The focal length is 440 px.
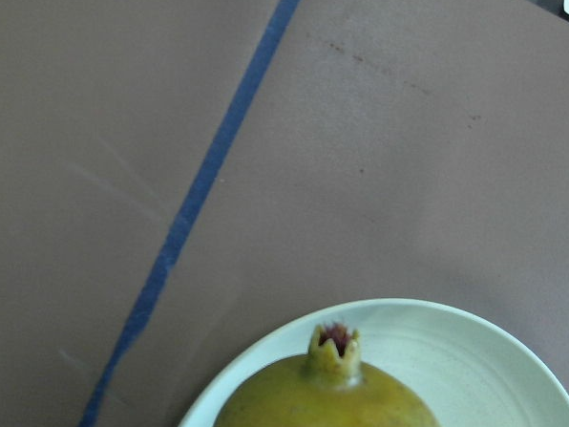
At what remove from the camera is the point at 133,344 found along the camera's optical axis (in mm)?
227

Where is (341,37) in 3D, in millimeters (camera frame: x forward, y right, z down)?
(250, 32, -100)

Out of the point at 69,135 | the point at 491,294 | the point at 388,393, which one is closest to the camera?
the point at 388,393

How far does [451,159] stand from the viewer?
0.254m

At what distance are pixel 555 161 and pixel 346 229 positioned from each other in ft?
0.440

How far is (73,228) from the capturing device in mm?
226

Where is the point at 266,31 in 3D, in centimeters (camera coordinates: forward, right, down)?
(24.5, -1.0, -10.1)

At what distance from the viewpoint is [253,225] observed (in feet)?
0.778

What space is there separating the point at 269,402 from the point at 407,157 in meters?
0.168

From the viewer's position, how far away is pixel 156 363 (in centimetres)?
22.8

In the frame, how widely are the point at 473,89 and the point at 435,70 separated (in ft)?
0.082

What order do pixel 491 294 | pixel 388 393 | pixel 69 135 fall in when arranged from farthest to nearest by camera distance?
pixel 491 294 > pixel 69 135 > pixel 388 393

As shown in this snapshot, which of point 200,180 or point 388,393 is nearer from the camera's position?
point 388,393

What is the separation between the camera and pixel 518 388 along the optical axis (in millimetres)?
235

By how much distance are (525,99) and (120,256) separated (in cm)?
24.7

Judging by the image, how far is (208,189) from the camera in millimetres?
236

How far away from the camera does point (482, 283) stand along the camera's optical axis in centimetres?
25.1

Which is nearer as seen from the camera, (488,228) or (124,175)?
(124,175)

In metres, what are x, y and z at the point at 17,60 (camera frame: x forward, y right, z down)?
(0.228, -0.138, -0.079)

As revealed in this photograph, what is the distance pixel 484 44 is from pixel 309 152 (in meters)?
0.125

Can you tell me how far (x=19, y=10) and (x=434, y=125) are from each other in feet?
0.764

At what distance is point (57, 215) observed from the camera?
226mm
